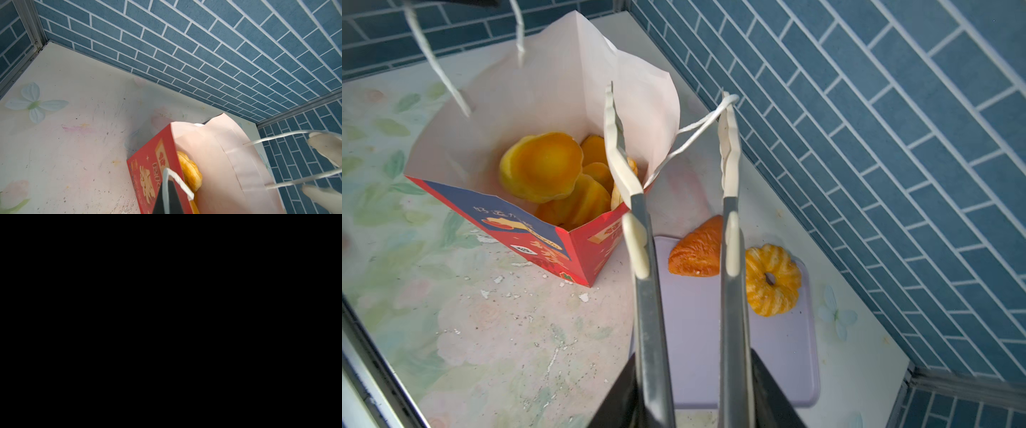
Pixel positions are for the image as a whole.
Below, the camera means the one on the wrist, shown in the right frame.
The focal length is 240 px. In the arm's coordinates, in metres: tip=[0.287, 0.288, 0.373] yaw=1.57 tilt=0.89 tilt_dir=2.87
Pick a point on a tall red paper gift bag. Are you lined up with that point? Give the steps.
Tall red paper gift bag: pixel (579, 237)
Going straight down, the gripper lands at: (687, 362)
Offset right in the picture ≈ -0.062 m
Offset up in the picture ≈ 0.084 m
Picture right, in the arm's axes = (cos(yaw), sin(yaw)) = (cos(1.57), sin(1.57)) = (0.001, 1.000)
Picture up, in the arm's axes = (-sin(yaw), cos(yaw)) = (-1.000, 0.001)
Move = offset right · picture right + offset up · picture up = -0.062 · (0.001, 1.000) + 0.084 · (-1.000, 0.001) = (-0.084, -0.062) m
Goal = tip + move = (0.287, 0.288) + (-0.084, -0.062) = (0.203, 0.226) m
Distance to move = √((-0.084)² + (-0.062)²) = 0.104 m
Lined up (within 0.02 m)? 0.104 ≥ 0.02, so no
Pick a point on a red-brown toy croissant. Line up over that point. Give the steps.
Red-brown toy croissant: pixel (695, 248)
Going straight down, the gripper lands at: (687, 362)
Offset right in the picture ≈ 0.114 m
Offset up in the picture ≈ 0.136 m
Picture right, in the arm's axes = (cos(yaw), sin(yaw)) = (cos(1.57), sin(1.57)) = (0.001, 1.000)
Picture up, in the arm's axes = (-sin(yaw), cos(yaw)) = (-1.000, 0.001)
Move = offset right · picture right + offset up · picture up = 0.114 · (0.001, 1.000) + 0.136 · (-1.000, 0.001) = (-0.136, 0.114) m
Goal = tip + move = (0.287, 0.288) + (-0.136, 0.114) = (0.151, 0.402) m
Distance to move = √((-0.136)² + 0.114²) = 0.177 m
Lined up already (within 0.02 m)? 0.177 ≥ 0.02, so no
